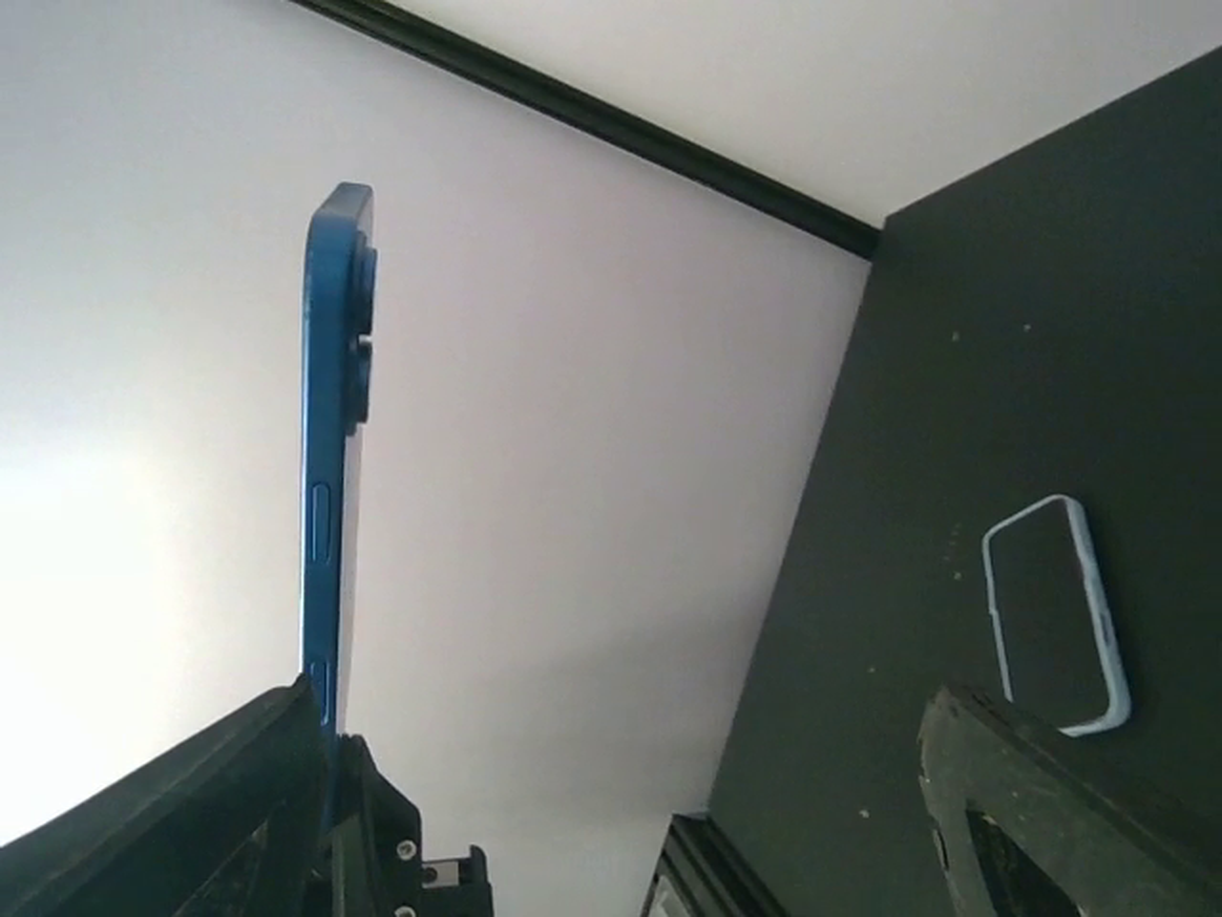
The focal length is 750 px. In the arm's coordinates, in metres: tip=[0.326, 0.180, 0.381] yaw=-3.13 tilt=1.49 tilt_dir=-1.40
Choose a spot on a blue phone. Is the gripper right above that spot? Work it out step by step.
Blue phone: at (340, 258)
Going straight down, the gripper lands: right of the image
Offset right in the image ≈ 0.015 m, after correcting for the viewing angle (in raw pixels, the point is left of the landing spot)
Offset up in the image ≈ 0.061 m
Image right, in the arm's axes = (cos(yaw), sin(yaw)) = (cos(-3.13), sin(-3.13)) = (-1.000, -0.012)
Image up, in the arm's axes = (-sin(yaw), cos(yaw)) = (0.012, -1.000)
Move = offset right * image right + offset up * image up = 0.015 * (-1.000, -0.012) + 0.061 * (0.012, -1.000) = (-0.014, -0.061) m
Goal = tip + move = (0.326, 0.180) + (-0.014, -0.061) = (0.312, 0.119) m
Distance to move = sqrt((-0.014)^2 + (-0.061)^2) = 0.063 m
Lined up (within 0.02 m)? 0.063 >= 0.02, so no
